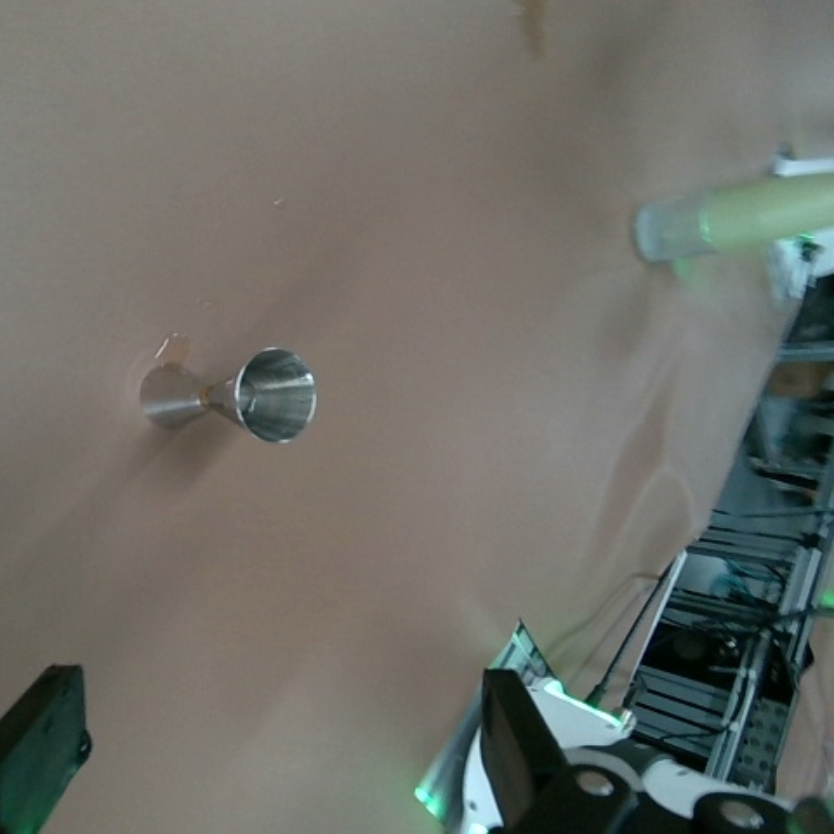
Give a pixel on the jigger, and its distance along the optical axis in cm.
<233, 393>, 36 cm
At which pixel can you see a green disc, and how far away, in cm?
not in this picture
